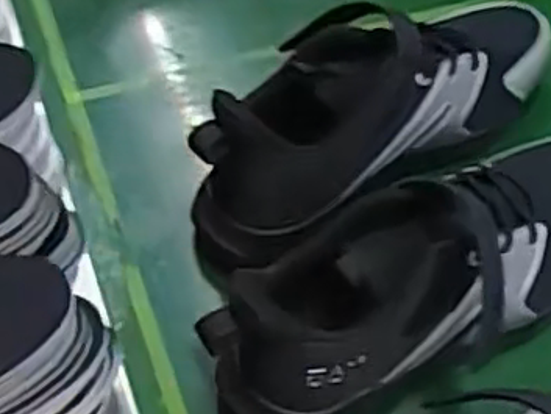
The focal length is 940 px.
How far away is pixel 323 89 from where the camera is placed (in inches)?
21.52

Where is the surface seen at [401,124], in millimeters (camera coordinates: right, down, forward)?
(77, -50, 580)

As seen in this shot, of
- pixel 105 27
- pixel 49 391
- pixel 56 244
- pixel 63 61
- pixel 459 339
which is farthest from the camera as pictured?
pixel 105 27

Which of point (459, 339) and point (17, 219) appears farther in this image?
point (459, 339)

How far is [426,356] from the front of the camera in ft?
1.699

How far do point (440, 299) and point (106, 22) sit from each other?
46.5cm

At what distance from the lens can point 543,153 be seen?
59.2cm

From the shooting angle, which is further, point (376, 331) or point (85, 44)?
point (85, 44)

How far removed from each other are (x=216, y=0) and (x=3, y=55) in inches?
11.95

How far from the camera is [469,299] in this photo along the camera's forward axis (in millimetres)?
521

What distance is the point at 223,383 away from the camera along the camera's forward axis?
0.514 m

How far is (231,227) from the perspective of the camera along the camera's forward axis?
22.63 inches

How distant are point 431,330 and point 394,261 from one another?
0.048 meters

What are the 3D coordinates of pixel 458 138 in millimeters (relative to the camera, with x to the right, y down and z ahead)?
(122, -45, 629)

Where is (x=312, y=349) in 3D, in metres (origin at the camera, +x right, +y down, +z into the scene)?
(0.019, 0.071, 0.463)

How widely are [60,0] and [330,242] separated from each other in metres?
0.452

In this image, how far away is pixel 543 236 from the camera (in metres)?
0.540

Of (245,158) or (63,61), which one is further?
(63,61)

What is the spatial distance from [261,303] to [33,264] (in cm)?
11.0

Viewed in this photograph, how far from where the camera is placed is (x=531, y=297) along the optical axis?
54.3cm

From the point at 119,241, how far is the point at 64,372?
0.551 feet

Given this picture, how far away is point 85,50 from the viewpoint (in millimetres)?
866

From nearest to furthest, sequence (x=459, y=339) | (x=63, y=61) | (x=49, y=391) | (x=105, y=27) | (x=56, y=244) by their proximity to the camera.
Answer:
1. (x=49, y=391)
2. (x=56, y=244)
3. (x=459, y=339)
4. (x=63, y=61)
5. (x=105, y=27)
